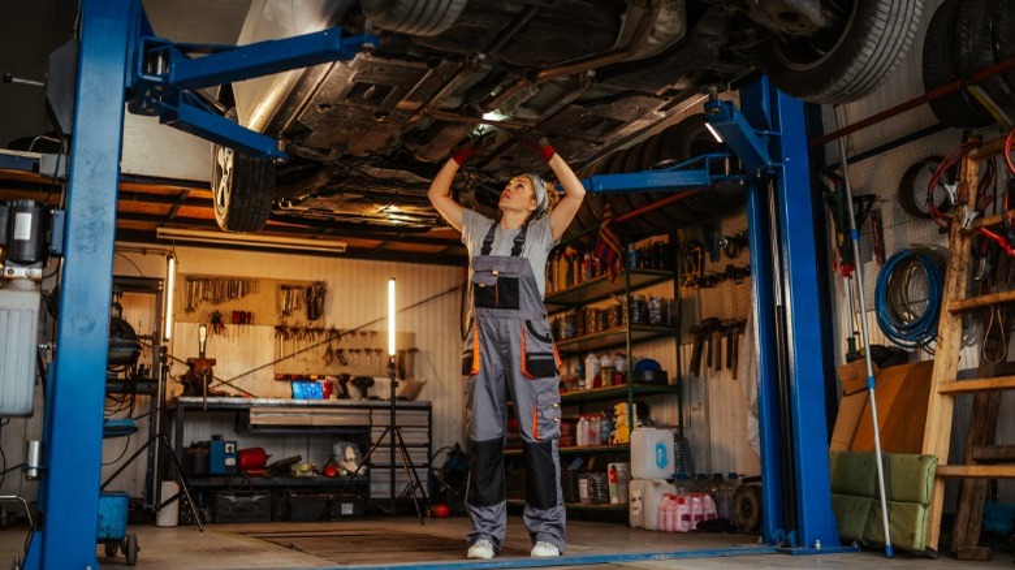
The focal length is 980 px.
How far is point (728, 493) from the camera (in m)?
6.090
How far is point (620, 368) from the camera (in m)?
7.426
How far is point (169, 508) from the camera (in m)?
7.027
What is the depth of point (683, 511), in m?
5.840
